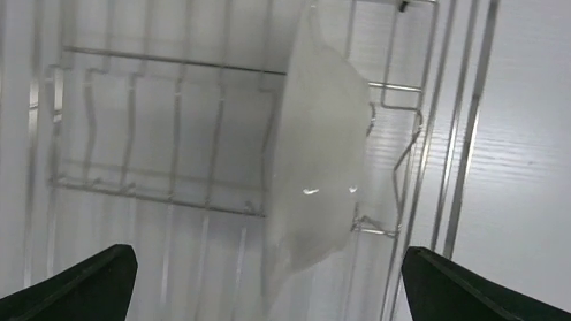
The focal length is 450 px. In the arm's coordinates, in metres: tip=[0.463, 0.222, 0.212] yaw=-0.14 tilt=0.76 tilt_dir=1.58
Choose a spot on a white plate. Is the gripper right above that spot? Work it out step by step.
White plate: at (317, 173)
Where the gripper would land: (277, 231)
Offset right in the picture ≈ 0.016 m
Offset up in the picture ≈ 0.022 m
Picture right, in the arm's axes = (cos(yaw), sin(yaw)) = (cos(-0.14), sin(-0.14)) = (0.990, -0.140)
Picture up, in the arm's axes = (-sin(yaw), cos(yaw)) = (0.140, 0.990)
Move = offset right × picture right + offset up × picture up = 0.016 × (0.990, -0.140) + 0.022 × (0.140, 0.990) = (0.019, 0.020) m
New position = tip + move = (0.463, 0.222) + (0.019, 0.020) = (0.482, 0.242) m
Length of the move = √(0.019² + 0.020²) = 0.028 m
Lined up (within 0.02 m)? 0.028 ≥ 0.02, so no
